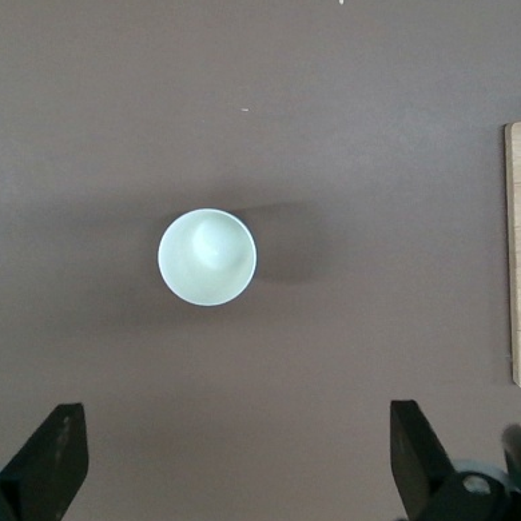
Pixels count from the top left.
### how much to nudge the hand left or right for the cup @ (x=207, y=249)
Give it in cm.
5 left

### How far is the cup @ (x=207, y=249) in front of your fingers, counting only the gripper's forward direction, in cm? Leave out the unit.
32

